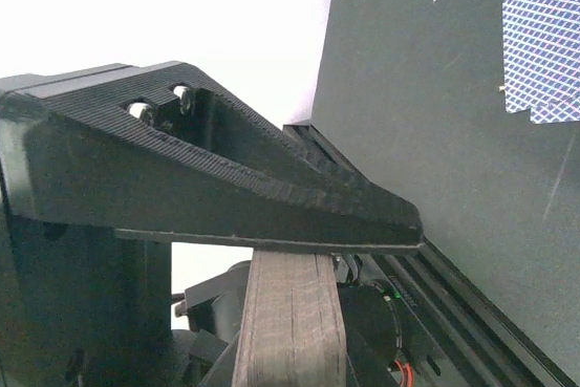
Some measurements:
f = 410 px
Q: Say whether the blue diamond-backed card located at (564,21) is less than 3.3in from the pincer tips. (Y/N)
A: N
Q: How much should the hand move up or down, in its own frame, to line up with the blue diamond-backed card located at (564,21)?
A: up by 2.6in
